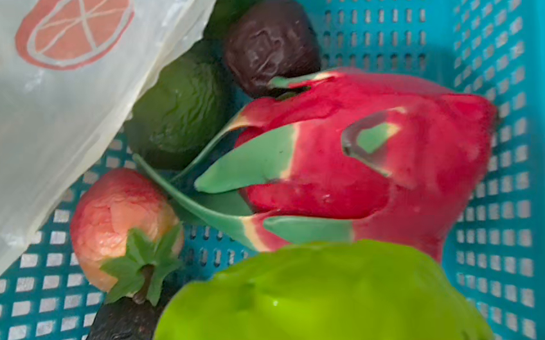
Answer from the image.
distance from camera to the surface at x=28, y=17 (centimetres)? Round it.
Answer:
18 centimetres
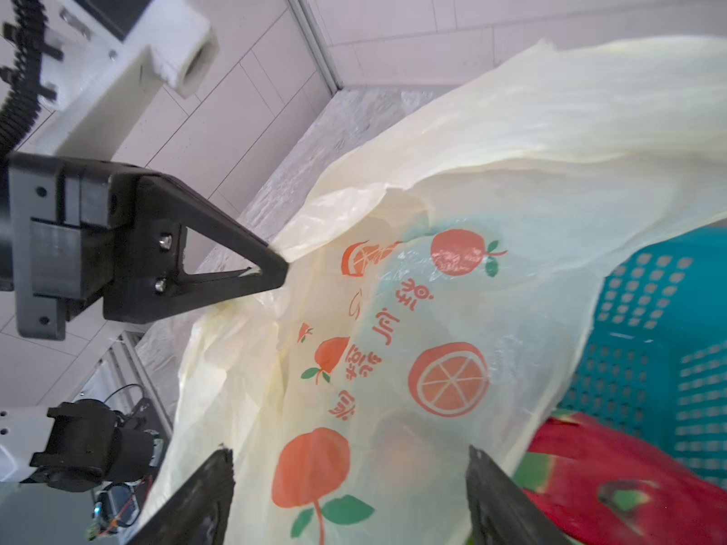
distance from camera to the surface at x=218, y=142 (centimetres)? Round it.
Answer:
65 centimetres
